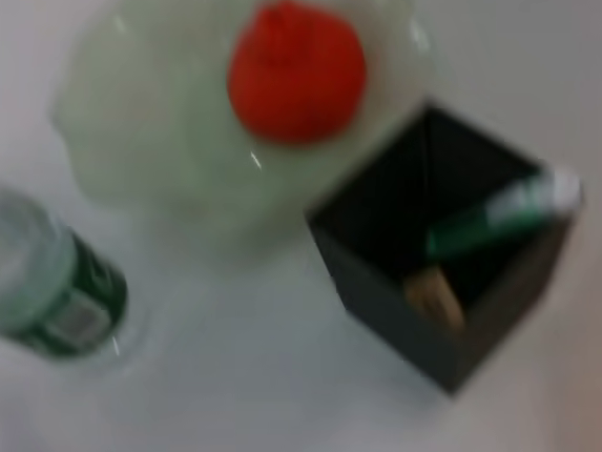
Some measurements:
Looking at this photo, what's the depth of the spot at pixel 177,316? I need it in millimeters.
Approximately 342 millimeters

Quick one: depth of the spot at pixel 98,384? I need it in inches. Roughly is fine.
Approximately 13 inches

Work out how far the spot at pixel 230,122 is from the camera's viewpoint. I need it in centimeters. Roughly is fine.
Approximately 39 centimeters

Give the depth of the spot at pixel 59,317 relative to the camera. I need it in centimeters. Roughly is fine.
Approximately 27 centimeters

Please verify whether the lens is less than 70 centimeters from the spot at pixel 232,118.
Yes

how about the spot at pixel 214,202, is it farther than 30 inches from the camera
No

